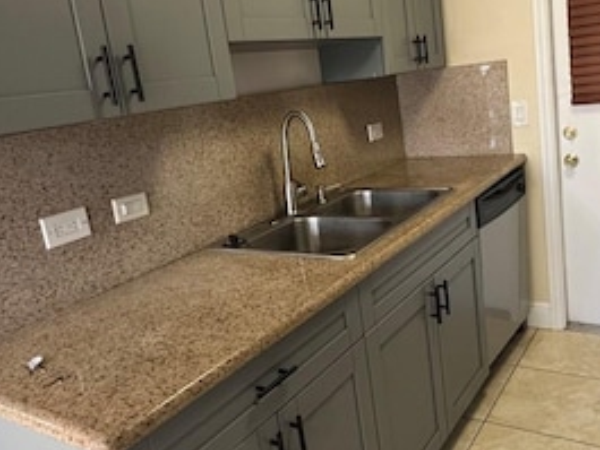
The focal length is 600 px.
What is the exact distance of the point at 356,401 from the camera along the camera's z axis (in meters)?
1.63

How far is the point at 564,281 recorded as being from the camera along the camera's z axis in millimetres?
2998

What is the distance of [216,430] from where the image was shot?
1192mm

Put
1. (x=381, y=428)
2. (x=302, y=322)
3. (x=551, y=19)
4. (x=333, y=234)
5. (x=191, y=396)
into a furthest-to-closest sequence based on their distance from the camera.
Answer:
(x=551, y=19)
(x=333, y=234)
(x=381, y=428)
(x=302, y=322)
(x=191, y=396)

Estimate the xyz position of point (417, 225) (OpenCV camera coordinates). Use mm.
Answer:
(389, -4, 1897)

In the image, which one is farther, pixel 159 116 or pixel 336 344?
pixel 159 116

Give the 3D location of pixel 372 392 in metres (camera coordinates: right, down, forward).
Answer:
(0.22, 0.47, 1.70)

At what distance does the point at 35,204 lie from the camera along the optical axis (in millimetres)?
1564

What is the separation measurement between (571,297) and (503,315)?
1.90 ft

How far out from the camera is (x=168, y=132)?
1930mm

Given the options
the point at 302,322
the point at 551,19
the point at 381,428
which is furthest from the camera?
the point at 551,19

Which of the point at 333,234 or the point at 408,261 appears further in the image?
the point at 333,234

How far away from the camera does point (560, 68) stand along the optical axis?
2.74 meters

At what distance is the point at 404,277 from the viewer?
185 cm

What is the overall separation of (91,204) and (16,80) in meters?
0.52

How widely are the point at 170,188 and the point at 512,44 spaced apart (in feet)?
6.04

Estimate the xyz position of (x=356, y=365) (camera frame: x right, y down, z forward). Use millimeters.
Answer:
(163, 377, 1625)

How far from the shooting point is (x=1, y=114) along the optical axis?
120 centimetres

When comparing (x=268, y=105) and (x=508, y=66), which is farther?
(x=508, y=66)

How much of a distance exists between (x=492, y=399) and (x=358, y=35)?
1.64 meters

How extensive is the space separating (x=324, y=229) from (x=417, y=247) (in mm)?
462

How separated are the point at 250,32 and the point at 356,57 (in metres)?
0.86

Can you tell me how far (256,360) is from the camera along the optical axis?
4.18 ft
